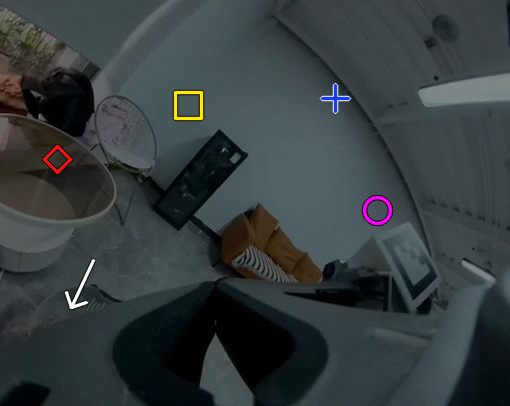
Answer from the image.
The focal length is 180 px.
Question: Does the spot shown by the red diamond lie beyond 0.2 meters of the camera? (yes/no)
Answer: yes

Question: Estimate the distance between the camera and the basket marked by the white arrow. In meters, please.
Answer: 0.34 meters

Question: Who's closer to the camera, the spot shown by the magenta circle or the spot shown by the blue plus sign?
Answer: the spot shown by the blue plus sign

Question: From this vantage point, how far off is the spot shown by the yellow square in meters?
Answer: 1.80 meters

